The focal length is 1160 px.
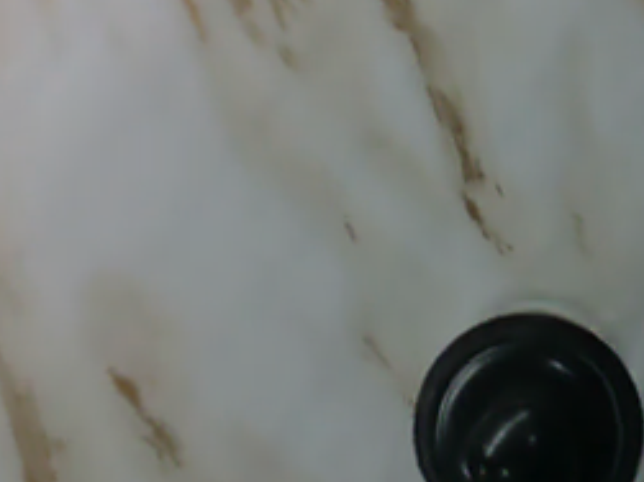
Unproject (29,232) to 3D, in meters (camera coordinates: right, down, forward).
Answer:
(-0.110, -0.004, 0.469)

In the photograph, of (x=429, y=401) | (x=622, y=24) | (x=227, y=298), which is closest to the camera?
(x=429, y=401)

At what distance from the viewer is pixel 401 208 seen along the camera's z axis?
17.41 inches

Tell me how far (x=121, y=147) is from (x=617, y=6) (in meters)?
0.197

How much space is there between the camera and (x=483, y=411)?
11.80 inches

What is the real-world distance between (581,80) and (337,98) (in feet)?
0.307

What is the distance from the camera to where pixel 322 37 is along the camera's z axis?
44.8 centimetres

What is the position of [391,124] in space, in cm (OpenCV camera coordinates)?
(2.6, -4.5, 44.3)

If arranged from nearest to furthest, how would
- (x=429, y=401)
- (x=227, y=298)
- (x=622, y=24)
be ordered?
1. (x=429, y=401)
2. (x=622, y=24)
3. (x=227, y=298)

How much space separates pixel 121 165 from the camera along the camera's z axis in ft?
1.517

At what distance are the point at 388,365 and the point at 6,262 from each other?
0.151 metres

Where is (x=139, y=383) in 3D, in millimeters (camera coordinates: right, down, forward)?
(-67, 53, 460)

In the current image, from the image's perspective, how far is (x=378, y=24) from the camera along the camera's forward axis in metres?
0.444

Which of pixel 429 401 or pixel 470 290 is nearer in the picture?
pixel 429 401

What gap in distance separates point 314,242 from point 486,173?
7.1cm

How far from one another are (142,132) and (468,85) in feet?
0.414

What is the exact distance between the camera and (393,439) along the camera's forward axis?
442mm

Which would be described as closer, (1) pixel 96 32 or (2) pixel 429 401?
(2) pixel 429 401

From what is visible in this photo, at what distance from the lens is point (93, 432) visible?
46.3cm

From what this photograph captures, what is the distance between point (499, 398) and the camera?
0.999 feet

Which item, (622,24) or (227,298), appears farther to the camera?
(227,298)

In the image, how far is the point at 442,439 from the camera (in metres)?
0.314

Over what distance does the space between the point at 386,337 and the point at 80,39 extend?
0.164 m
